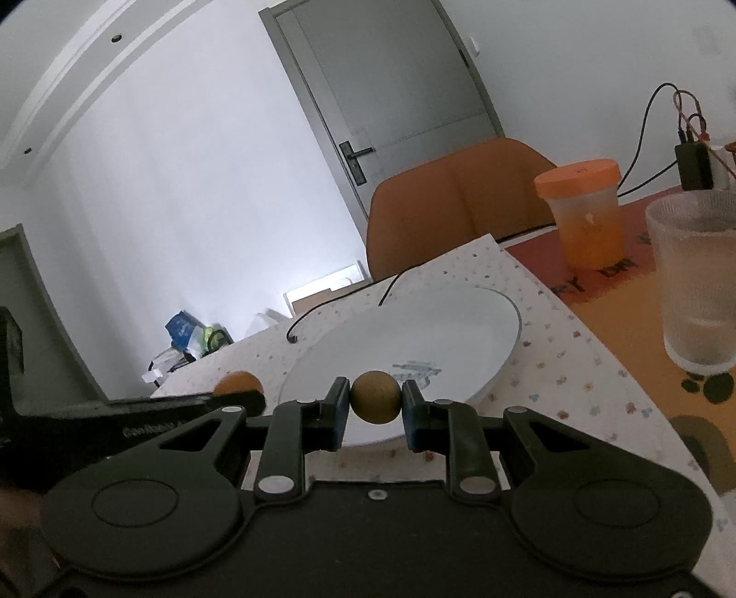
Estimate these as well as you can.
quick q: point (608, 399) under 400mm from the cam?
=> yes
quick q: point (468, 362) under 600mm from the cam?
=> yes
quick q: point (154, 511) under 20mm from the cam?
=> no
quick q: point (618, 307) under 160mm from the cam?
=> no
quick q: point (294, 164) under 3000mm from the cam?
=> yes
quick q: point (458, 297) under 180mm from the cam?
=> no
